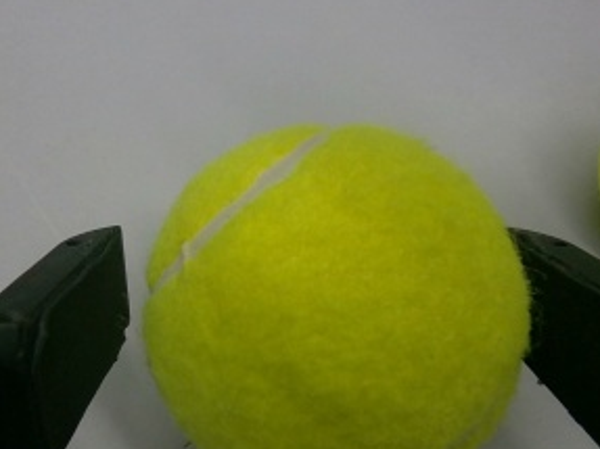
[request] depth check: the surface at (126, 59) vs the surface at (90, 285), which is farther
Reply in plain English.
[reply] My answer is the surface at (126, 59).
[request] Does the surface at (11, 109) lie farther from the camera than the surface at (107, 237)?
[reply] yes
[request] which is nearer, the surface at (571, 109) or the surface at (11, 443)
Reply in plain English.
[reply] The surface at (11, 443).
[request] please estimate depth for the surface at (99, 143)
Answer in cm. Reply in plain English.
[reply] Estimated at 13.8 cm.
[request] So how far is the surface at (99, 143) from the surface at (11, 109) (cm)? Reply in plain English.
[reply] I get 3.4 cm.
